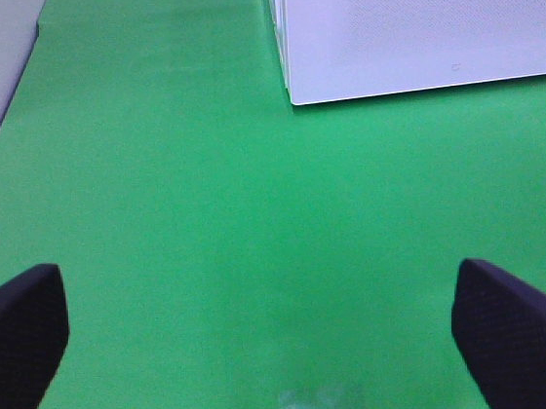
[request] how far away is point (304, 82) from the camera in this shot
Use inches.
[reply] roughly 19.9 in
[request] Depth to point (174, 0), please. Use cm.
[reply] roughly 73.7 cm
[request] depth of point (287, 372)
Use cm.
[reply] roughly 36.4 cm
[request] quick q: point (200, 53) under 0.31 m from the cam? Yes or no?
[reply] no
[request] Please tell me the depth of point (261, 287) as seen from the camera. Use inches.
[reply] roughly 16.1 in
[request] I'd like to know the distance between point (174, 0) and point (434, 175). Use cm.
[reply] roughly 50.3 cm
